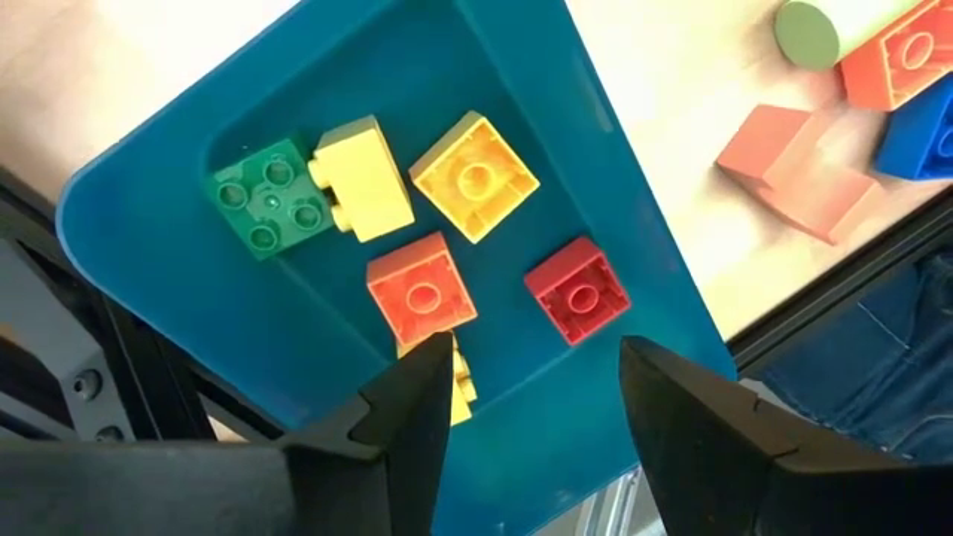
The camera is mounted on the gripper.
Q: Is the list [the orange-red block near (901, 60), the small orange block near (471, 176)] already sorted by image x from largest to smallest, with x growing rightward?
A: yes
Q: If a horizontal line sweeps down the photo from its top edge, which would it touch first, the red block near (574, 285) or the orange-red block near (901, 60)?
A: the orange-red block
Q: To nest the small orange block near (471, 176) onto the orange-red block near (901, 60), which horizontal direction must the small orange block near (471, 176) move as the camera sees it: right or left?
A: right
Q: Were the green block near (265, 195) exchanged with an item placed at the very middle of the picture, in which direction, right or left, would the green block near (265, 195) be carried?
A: right
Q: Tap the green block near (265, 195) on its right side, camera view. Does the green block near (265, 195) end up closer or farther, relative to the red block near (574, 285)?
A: farther
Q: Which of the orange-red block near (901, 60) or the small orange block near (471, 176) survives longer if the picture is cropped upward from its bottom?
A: the orange-red block
